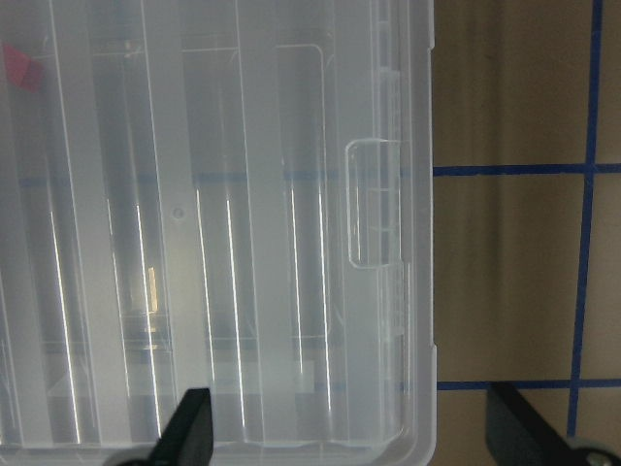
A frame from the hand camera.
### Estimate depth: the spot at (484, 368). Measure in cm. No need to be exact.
50 cm

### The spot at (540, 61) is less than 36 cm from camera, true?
nope

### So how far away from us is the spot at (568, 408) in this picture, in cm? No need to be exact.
51 cm

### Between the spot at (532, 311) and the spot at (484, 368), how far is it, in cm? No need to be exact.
8 cm

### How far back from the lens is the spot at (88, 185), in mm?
304 mm

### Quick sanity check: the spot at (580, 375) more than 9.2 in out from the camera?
yep

